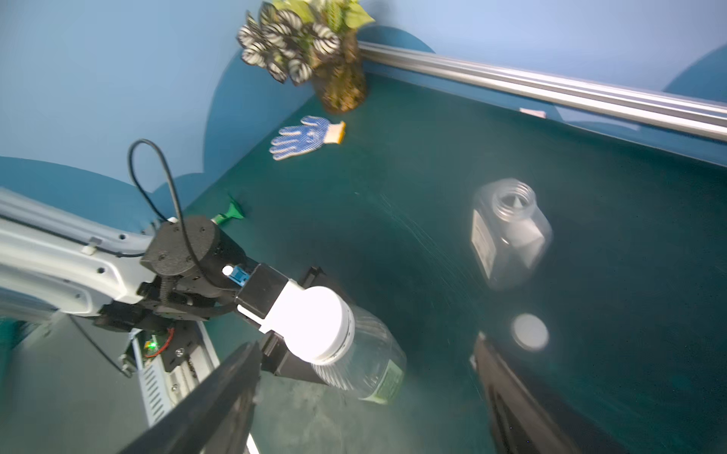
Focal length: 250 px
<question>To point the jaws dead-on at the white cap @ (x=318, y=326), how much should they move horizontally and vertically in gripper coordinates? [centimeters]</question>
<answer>3.2 centimeters left, 3.2 centimeters down.</answer>
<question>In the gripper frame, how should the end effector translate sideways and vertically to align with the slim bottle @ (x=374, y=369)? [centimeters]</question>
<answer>0.2 centimeters right, 9.0 centimeters down.</answer>
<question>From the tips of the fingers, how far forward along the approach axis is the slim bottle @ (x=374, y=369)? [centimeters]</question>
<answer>~5.7 centimeters.</answer>
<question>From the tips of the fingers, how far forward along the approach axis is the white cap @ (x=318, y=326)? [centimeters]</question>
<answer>~4.2 centimeters.</answer>
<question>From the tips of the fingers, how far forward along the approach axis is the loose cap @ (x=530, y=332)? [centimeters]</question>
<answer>~16.9 centimeters.</answer>
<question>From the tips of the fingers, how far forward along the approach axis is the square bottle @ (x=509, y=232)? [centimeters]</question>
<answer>~17.2 centimeters.</answer>
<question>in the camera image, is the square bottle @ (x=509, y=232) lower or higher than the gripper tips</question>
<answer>Higher.</answer>
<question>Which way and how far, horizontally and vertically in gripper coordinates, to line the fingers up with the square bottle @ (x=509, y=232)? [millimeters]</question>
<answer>147 millimeters right, 50 millimeters down.</answer>
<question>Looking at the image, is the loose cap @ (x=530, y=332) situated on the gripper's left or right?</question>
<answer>Right.</answer>
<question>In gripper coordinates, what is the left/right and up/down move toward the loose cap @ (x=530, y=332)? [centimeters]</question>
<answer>20.8 centimeters right, 18.8 centimeters down.</answer>
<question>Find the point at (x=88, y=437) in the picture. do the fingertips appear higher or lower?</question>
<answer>Higher.</answer>
